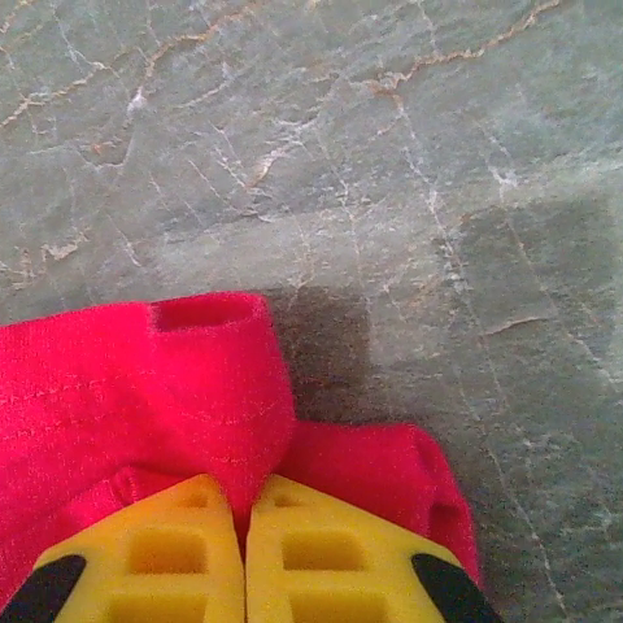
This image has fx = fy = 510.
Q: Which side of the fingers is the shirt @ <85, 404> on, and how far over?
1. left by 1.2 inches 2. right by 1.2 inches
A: 1. left by 1.2 inches
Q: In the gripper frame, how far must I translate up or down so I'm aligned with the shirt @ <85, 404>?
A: up by 0.6 inches
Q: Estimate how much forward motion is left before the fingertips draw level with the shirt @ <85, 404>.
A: 0.3 inches
